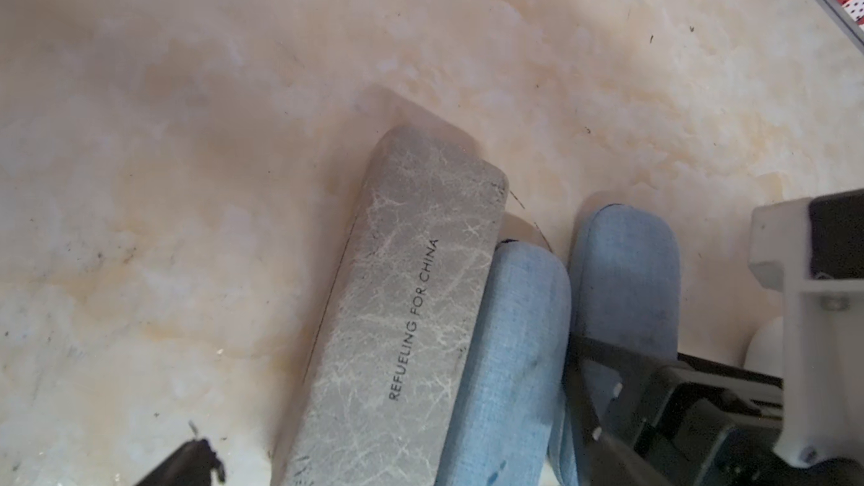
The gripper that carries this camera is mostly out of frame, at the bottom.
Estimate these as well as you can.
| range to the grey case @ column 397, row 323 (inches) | 6.9 |
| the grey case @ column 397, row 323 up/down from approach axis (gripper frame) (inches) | 1.0 down |
